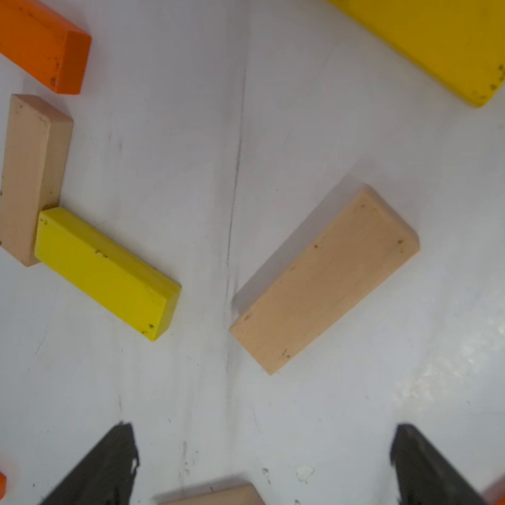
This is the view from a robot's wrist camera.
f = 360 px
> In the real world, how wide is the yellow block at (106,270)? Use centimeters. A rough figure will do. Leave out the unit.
3
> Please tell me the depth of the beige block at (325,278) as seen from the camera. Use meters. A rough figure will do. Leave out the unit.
0.15
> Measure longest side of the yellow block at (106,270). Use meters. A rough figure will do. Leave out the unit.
0.09
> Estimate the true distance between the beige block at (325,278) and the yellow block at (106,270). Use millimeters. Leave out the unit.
120
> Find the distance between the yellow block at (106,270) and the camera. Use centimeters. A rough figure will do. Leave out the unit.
19
